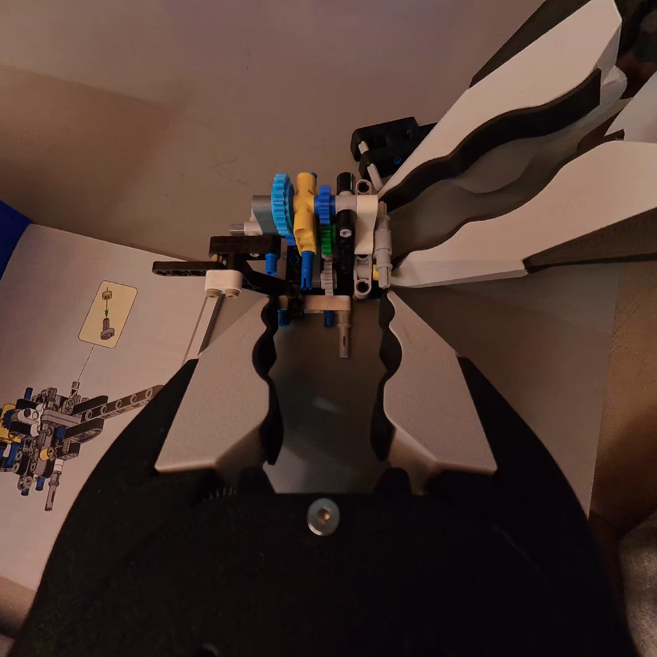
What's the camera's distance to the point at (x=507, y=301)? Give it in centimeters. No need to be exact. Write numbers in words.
Fifteen centimetres
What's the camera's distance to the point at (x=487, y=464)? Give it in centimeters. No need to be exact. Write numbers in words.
Six centimetres
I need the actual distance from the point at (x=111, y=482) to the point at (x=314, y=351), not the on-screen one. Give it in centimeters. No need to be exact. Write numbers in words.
Ten centimetres
